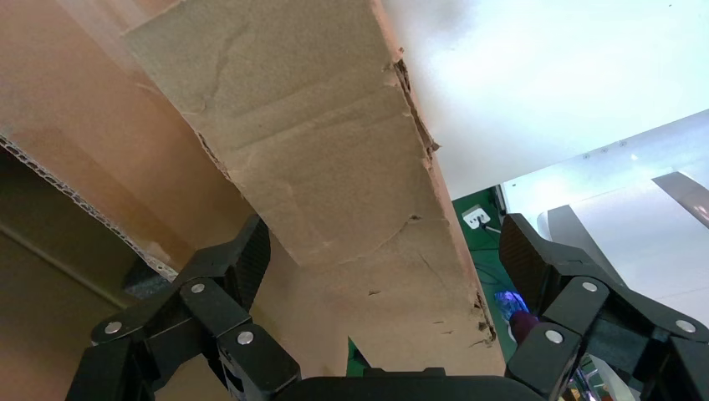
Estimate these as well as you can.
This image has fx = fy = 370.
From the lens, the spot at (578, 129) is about 35.1 cm away.
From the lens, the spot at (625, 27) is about 29.2 cm away.
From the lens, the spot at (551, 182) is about 79.2 cm away.
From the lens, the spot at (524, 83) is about 32.2 cm away.
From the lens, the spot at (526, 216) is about 84.9 cm away.
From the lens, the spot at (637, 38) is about 29.7 cm away.
